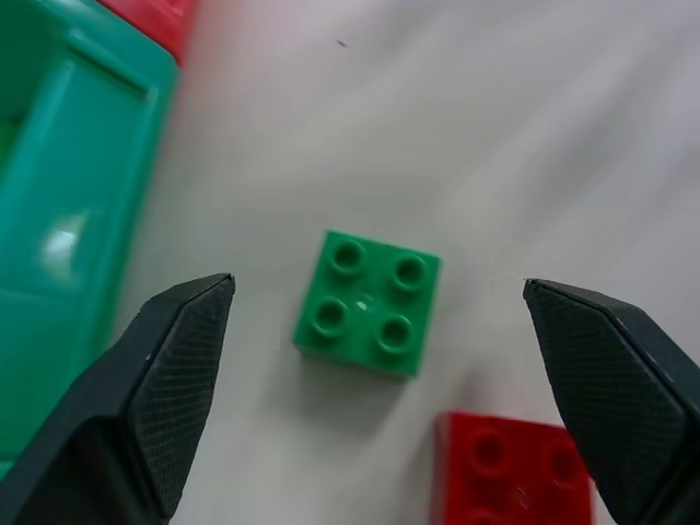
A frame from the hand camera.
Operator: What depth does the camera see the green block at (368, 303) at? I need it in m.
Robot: Seen from the camera, the green block at (368, 303) lies at a depth of 0.113 metres.
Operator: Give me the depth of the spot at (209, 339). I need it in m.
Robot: Looking through the camera, the spot at (209, 339) is about 0.084 metres away.
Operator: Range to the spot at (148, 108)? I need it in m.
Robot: The distance from the camera to the spot at (148, 108) is 0.116 metres.
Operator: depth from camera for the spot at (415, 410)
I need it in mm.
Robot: The distance from the camera to the spot at (415, 410) is 114 millimetres.
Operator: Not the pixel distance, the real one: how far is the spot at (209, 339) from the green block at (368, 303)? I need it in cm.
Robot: From the spot at (209, 339) to the green block at (368, 303) it is 4.3 centimetres.
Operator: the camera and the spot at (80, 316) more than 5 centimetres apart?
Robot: yes
